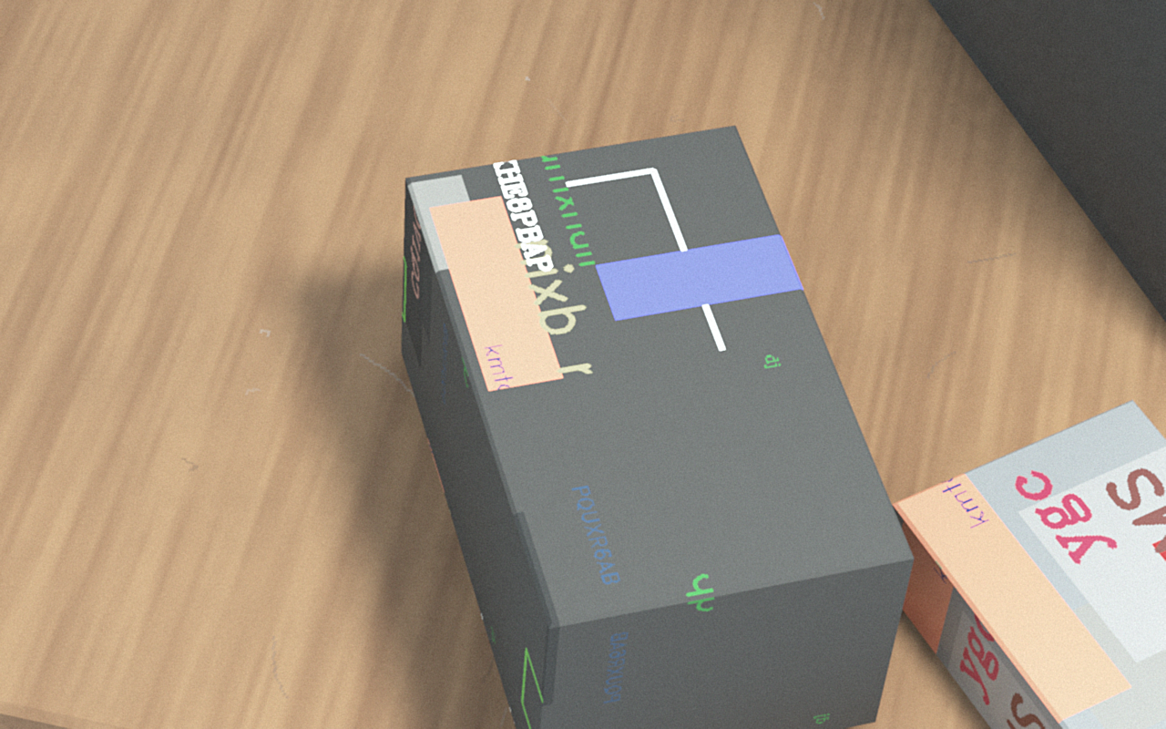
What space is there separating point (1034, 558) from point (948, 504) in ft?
0.076

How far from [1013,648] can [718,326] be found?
0.095m

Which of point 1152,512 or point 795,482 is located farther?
point 1152,512

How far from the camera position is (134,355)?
0.773 metres

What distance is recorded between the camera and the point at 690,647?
0.672 metres

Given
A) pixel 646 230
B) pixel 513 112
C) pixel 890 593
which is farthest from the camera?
pixel 513 112

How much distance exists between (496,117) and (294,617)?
0.543 ft

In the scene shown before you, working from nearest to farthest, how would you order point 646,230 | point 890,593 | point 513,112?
point 890,593 < point 646,230 < point 513,112

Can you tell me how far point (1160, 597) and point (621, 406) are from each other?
12.9 centimetres

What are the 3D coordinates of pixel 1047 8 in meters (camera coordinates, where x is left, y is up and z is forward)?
(-0.115, 0.088, 0.795)

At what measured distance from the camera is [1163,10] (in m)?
0.735

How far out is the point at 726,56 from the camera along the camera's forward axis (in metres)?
0.850

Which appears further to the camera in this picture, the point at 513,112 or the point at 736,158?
the point at 513,112

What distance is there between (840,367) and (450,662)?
0.426 ft

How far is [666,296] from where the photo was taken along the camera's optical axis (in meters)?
0.710

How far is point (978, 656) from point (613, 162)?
5.50 inches

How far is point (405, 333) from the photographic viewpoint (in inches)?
30.14

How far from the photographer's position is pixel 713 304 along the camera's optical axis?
0.710m

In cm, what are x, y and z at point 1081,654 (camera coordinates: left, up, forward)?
(-10.9, -6.3, 69.8)

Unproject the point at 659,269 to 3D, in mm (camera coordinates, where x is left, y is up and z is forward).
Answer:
(-17, 21, 715)

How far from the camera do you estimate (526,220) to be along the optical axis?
2.369 ft

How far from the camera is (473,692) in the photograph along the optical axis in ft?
2.353
